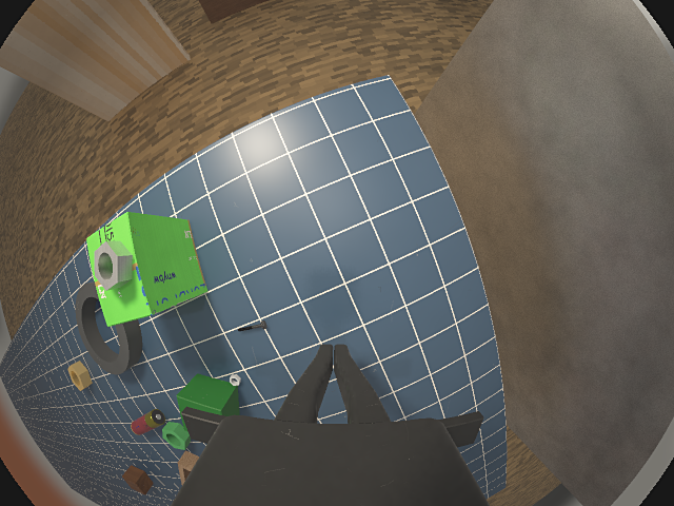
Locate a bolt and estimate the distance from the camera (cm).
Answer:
(254, 327), 19.1 cm

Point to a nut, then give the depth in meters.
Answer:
[233, 382], 0.195 meters

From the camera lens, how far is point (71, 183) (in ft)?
3.14

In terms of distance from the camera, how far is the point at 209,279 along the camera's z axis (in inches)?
7.60

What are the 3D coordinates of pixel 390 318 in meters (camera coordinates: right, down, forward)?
(0.045, 0.056, 0.199)

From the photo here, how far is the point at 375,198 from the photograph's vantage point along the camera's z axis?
194mm

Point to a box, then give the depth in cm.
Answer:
(153, 266), 12.8 cm

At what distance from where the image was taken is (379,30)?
0.98m

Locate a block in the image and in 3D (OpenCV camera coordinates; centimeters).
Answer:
(209, 396), at (-11.1, 12.4, 16.7)

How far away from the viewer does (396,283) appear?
19.7 cm

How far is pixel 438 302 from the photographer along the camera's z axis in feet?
0.65

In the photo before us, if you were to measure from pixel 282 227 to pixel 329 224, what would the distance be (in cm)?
3.7

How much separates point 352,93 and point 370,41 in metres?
1.30

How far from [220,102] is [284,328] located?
49.59 inches

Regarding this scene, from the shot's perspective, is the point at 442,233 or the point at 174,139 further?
the point at 174,139

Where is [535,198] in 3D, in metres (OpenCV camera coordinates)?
(0.201, -0.055, 0.187)

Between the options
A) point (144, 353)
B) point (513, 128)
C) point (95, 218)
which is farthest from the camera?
point (95, 218)

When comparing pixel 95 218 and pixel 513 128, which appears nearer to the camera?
pixel 513 128

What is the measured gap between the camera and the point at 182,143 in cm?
98.6

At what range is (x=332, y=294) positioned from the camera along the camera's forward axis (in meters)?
0.20

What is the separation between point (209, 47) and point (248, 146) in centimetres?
152.4

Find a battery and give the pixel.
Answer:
(147, 422)
